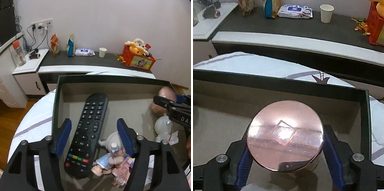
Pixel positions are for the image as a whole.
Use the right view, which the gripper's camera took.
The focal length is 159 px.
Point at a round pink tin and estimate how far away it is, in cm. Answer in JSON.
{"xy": [285, 137], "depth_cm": 8.8}
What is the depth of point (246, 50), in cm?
77.6
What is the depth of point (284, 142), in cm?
8.7
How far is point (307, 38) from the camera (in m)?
0.720
